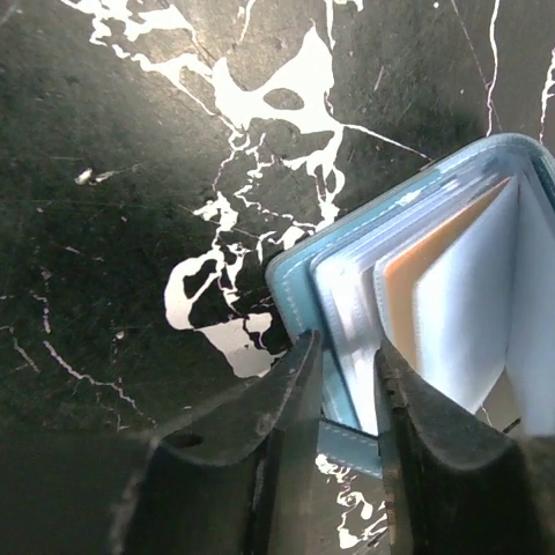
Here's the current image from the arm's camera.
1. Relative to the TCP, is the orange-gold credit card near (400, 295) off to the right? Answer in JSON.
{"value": true}
